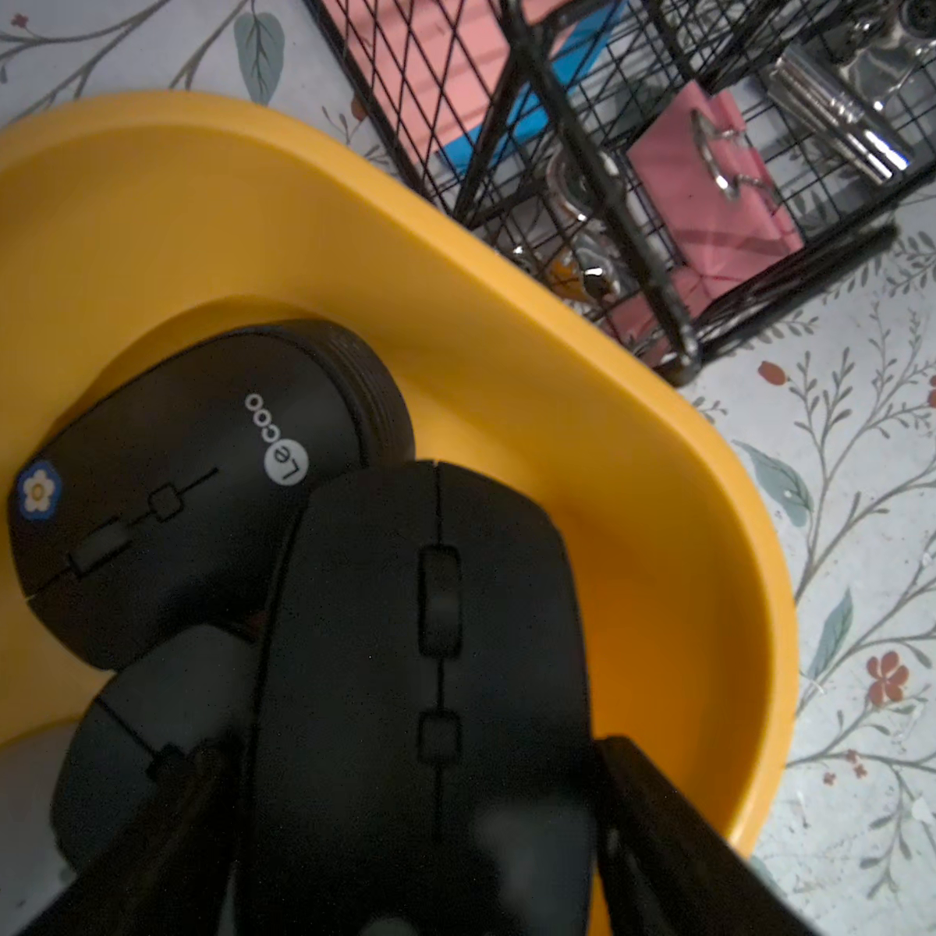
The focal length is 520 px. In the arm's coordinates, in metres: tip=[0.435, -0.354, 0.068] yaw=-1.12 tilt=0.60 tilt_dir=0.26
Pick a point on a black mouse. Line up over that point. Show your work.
Black mouse: pixel (154, 505)
Going straight down, the gripper lands at: (406, 763)
Offset right in the image ≈ -0.051 m
Offset up in the image ≈ 0.045 m
Image right, in the arm's axes = (cos(yaw), sin(yaw)) = (cos(-1.12), sin(-1.12)) = (0.436, -0.900)
Image up, in the arm's axes = (-sin(yaw), cos(yaw)) = (0.900, 0.436)
Move = offset right × image right + offset up × image up = -0.051 × (0.436, -0.900) + 0.045 × (0.900, 0.436) = (0.018, 0.066) m
Target = tip + move = (0.435, -0.354) + (0.018, 0.066) = (0.453, -0.288) m
Length of the move = √(0.018² + 0.066²) = 0.068 m
Lined up already (within 0.02 m)? 0.068 ≥ 0.02, so no
